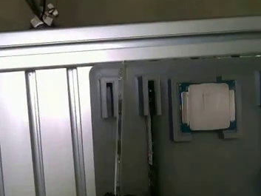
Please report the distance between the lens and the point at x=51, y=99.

27.0 centimeters

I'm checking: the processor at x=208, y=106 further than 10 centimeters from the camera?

yes

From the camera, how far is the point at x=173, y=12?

122.0 centimeters

